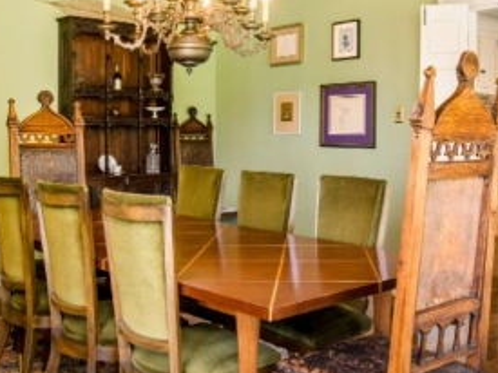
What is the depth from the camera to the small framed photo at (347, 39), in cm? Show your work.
Opposite edges: (346, 19), (346, 60)
Physical size across the line of sight ≈ 33.6 cm
Size in the image = 60 − 19 = 41 px
Focal length ≈ 630 px
Depth = focal length × physical size ÷ size in the image = 630 × 33.6 ÷ 41 = 516.3 cm
